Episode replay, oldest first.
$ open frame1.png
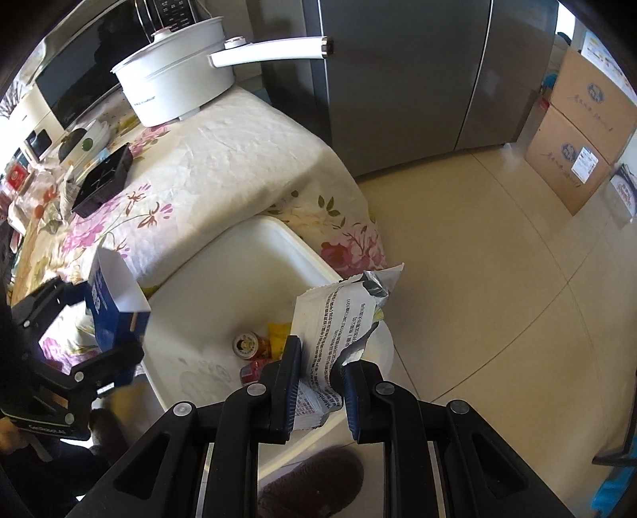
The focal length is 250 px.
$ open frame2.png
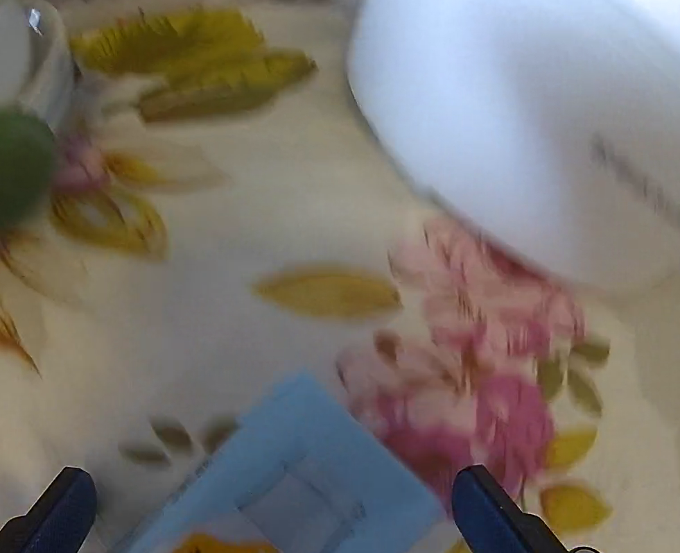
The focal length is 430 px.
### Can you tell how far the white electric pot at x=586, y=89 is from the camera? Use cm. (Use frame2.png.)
10.5 centimetres

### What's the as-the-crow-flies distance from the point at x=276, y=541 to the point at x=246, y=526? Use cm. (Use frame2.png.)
0.7 centimetres

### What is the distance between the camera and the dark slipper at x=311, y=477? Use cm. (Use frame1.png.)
31.7 centimetres

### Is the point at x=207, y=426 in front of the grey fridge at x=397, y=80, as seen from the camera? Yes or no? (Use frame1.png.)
yes

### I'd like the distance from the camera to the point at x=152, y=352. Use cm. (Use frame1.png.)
22.6 centimetres

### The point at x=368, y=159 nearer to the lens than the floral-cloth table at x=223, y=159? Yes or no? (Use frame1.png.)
no

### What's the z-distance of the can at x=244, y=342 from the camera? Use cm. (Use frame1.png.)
38.9 centimetres

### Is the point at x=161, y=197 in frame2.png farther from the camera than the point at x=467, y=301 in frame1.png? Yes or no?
no

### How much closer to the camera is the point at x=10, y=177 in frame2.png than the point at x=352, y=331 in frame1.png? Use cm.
3.4 centimetres

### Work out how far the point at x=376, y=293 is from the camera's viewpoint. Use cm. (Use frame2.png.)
15.3 centimetres

